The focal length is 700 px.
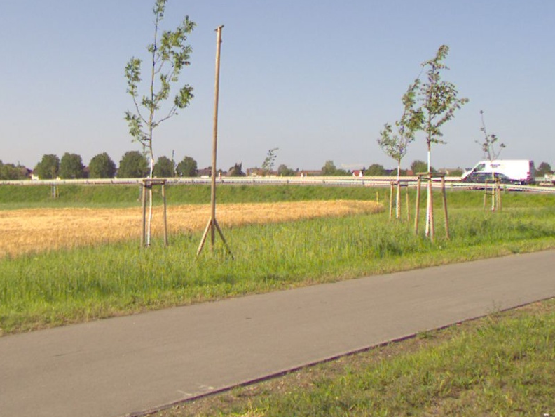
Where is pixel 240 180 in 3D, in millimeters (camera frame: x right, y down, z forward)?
(-3762, -2671, 69665)

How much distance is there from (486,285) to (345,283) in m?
2.03

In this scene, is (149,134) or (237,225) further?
(237,225)

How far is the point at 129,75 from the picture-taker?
17103 millimetres

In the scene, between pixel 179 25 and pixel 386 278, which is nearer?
pixel 386 278

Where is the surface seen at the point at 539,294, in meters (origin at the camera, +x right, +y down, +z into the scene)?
(3.47, 1.11, 10.38)

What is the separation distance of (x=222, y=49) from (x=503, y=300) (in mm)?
6909

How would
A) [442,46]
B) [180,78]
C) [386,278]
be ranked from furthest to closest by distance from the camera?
[442,46]
[180,78]
[386,278]

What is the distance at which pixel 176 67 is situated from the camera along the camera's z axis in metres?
17.0

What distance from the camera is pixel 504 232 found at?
1976 centimetres

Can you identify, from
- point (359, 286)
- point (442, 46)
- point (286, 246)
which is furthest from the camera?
point (442, 46)

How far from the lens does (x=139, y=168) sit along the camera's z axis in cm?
7139

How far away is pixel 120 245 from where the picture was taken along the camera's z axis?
672 inches

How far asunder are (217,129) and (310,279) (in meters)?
3.60

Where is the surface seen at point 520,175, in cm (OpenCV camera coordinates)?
(2027, -284, 6457)

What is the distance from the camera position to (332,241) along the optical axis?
15.9 m

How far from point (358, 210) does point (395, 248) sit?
68.1ft

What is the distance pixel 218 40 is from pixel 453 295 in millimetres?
6440

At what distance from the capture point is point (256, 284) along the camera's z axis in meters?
10.9

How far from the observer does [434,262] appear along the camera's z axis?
14361 mm

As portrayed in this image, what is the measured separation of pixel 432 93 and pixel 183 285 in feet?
34.7

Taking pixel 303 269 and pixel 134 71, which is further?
pixel 134 71

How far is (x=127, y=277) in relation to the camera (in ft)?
35.5
